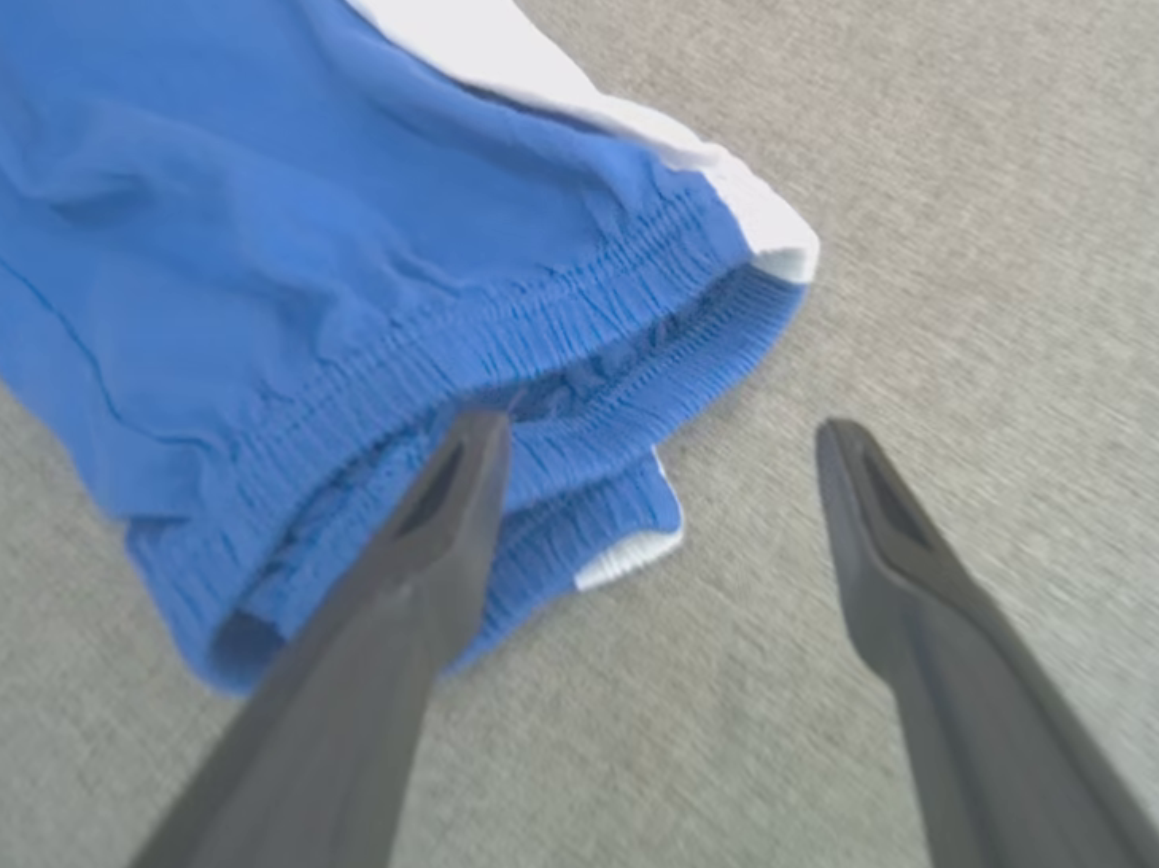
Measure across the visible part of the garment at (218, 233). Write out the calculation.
Physical size ≈ 13.7 cm
Opposite edges: (1, 376), (535, 27)
Size in the image = √((535 − 1)² + (376 − 27)²) = 638 px
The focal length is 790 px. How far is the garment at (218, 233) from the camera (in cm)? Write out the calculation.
Distance = focal length × physical size / size in the image = 790 × 13.7 / 638 = 17.0 cm
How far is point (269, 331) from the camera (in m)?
0.144
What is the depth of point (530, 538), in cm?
14.1
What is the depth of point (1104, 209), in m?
0.193
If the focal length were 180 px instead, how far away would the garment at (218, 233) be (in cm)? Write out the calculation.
Distance = focal length × physical size / size in the image = 180 × 13.7 / 638 = 3.9 cm
